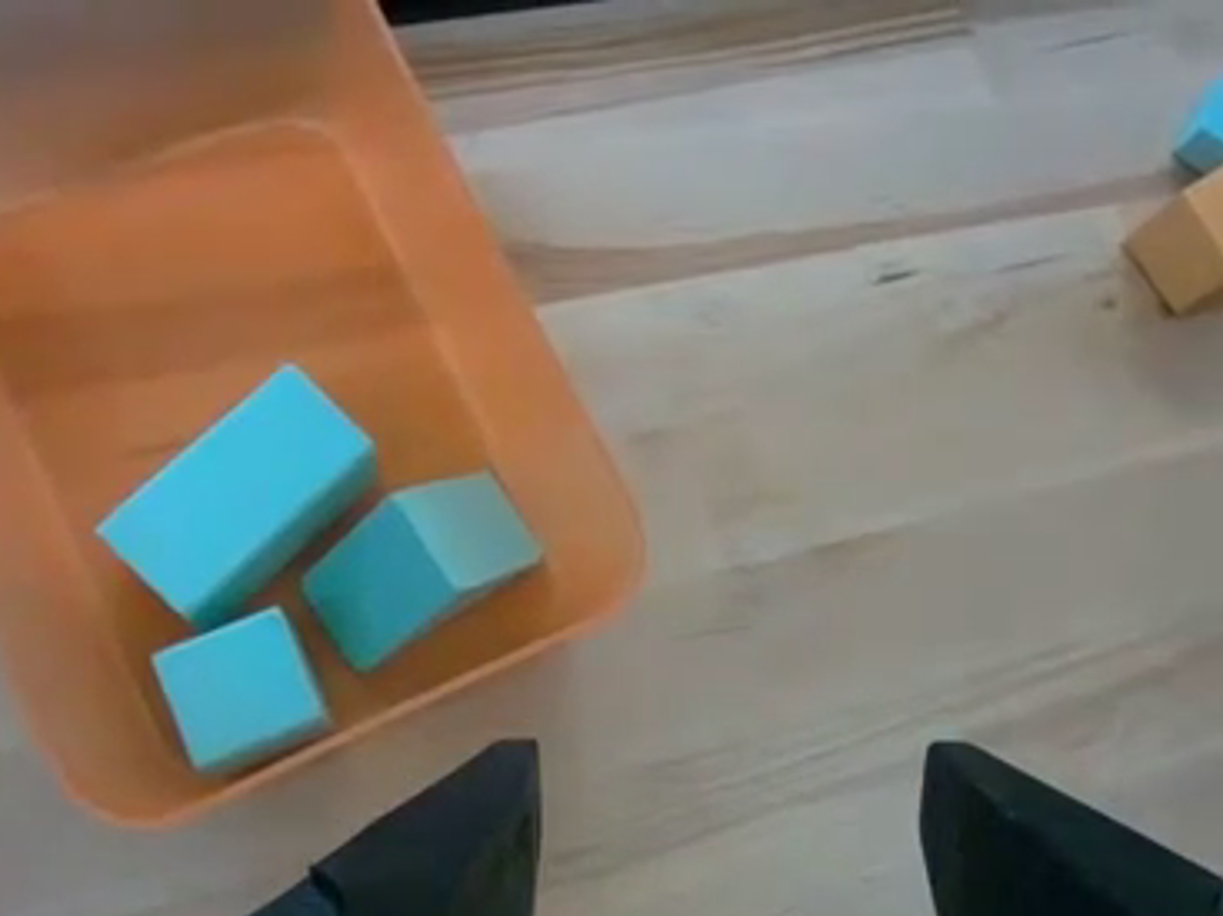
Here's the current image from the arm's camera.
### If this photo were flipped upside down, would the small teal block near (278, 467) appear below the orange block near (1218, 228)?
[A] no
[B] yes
[A] no

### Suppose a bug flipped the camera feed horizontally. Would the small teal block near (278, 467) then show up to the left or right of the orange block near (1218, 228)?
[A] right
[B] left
[A] right

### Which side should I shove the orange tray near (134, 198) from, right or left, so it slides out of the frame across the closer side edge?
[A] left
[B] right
[B] right

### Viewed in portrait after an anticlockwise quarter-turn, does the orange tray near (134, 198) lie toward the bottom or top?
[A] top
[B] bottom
[B] bottom

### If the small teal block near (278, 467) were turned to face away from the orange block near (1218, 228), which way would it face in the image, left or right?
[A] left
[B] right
[A] left

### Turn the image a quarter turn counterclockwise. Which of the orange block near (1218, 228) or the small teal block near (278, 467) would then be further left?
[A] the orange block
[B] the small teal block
[A] the orange block

